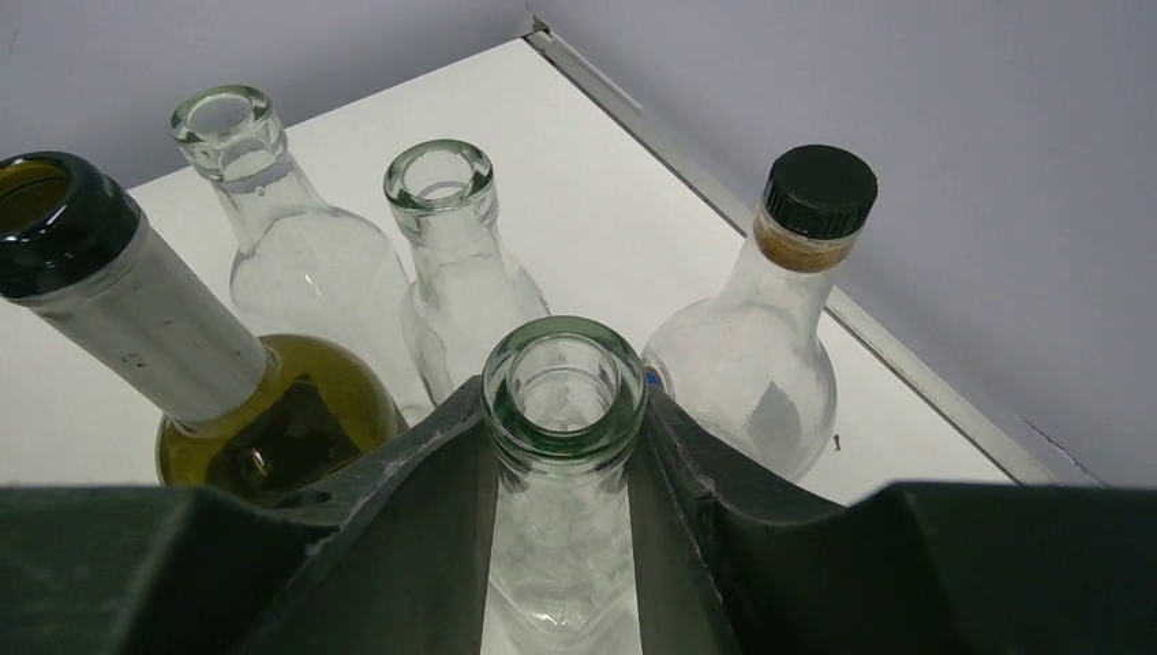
Q1. If the olive-green wine bottle at x=274, y=403 were nudged slightly to the right in the image, would the gap between it and the black cap at x=822, y=180 in the photo shrink?
A1. Yes.

Q2. Drawing a vertical line through the black cap at x=822, y=180, how many of the olive-green wine bottle at x=274, y=403 and the black cap at x=822, y=180 lie strictly to its left in the picture: none or one?
A2. One.

